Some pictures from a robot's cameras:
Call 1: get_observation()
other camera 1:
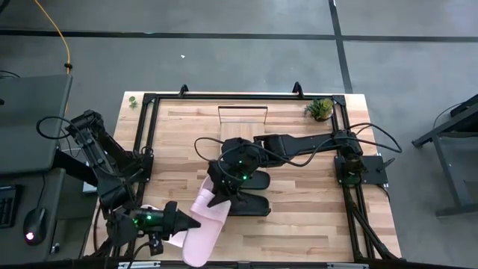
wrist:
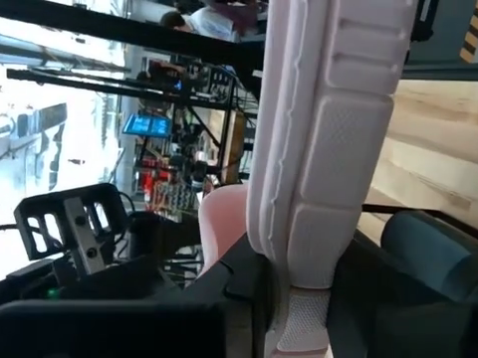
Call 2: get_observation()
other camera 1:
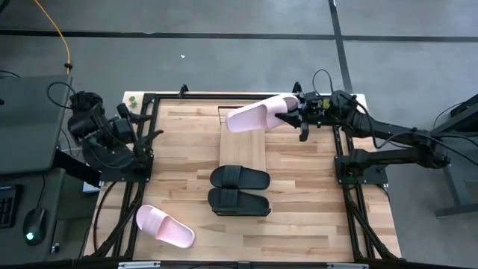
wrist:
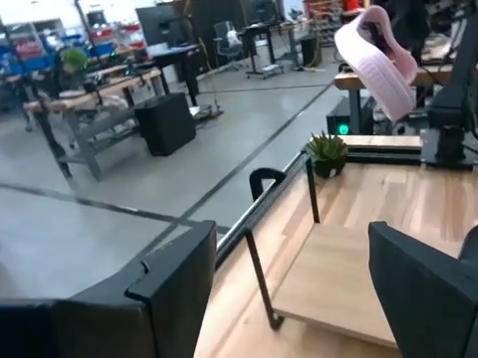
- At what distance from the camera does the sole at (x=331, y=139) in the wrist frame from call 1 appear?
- Approx. 2.6in.
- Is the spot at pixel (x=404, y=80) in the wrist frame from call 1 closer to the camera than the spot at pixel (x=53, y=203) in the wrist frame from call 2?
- Yes.
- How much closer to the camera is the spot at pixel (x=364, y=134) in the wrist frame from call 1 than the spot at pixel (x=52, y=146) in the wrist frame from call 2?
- 148.5in.
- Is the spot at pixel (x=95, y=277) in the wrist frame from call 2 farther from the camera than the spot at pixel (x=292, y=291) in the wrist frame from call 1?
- Yes.
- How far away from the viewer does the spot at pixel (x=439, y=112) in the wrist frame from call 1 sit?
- Approx. 16.8in.
